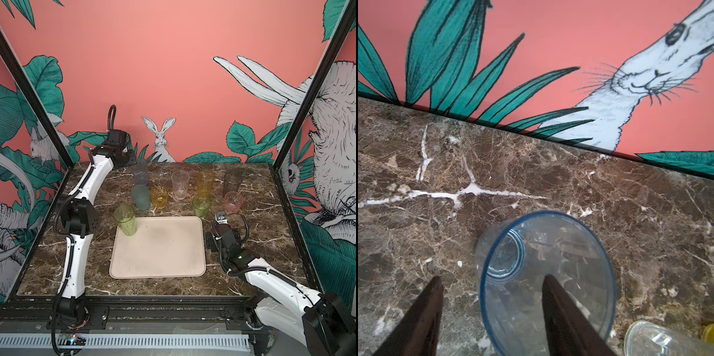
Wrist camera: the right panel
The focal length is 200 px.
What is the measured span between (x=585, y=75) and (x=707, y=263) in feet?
1.092

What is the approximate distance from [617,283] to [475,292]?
0.628 feet

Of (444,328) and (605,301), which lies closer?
(605,301)

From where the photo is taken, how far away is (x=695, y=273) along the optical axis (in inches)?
14.02

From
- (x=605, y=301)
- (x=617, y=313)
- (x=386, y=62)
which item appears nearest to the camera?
(x=605, y=301)

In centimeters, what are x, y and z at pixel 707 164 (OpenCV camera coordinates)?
(27.1, -2.1, 40.0)

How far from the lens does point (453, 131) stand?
251 millimetres

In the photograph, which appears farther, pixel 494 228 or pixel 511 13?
pixel 494 228

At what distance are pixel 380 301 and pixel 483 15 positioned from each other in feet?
0.908

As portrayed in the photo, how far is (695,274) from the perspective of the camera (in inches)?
14.01

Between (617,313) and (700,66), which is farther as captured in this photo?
(617,313)

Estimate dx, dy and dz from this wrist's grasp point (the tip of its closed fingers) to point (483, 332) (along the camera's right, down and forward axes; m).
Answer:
(-0.039, 0.116, 0.133)

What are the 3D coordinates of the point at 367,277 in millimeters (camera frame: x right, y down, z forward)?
(-182, 102, 185)

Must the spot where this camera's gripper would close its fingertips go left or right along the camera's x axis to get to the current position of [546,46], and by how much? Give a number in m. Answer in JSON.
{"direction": "right", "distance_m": 0.030}

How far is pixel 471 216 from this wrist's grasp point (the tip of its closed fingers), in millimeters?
161

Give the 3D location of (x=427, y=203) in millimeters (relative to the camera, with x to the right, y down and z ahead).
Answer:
(-133, 30, 223)

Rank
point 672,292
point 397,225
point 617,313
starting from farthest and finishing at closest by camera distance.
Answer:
1. point 672,292
2. point 617,313
3. point 397,225

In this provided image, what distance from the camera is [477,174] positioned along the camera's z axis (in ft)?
0.834

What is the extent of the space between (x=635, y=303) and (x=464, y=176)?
10.93 inches

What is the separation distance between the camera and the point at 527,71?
202 mm

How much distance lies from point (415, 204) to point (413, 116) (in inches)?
4.28

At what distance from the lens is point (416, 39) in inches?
6.29

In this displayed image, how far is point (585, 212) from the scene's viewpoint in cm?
30.5

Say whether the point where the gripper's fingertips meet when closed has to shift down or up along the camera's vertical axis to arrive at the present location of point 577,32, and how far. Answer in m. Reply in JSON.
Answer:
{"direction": "up", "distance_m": 0.157}

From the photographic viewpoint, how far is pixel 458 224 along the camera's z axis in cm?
23.3

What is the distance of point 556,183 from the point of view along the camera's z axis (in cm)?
29.7

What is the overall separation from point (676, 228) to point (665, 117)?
17.1 cm
